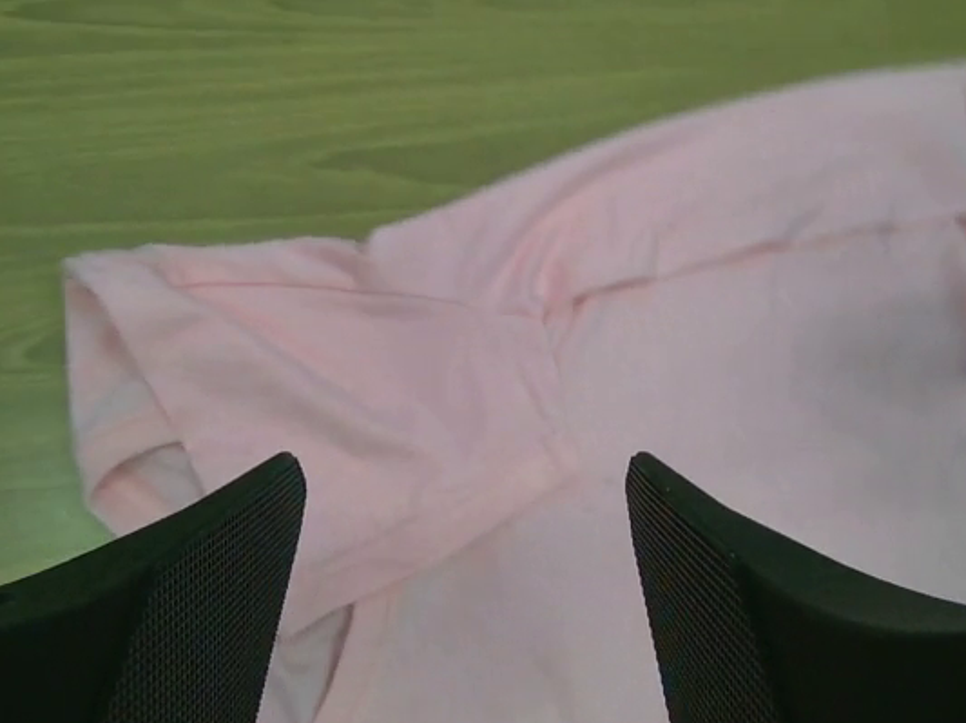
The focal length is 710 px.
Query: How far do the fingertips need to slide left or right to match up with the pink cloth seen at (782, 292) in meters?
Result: 0.179 m right.
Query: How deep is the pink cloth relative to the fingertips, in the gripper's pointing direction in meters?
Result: Roughly 0.223 m.
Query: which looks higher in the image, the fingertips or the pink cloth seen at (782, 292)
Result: The pink cloth seen at (782, 292).
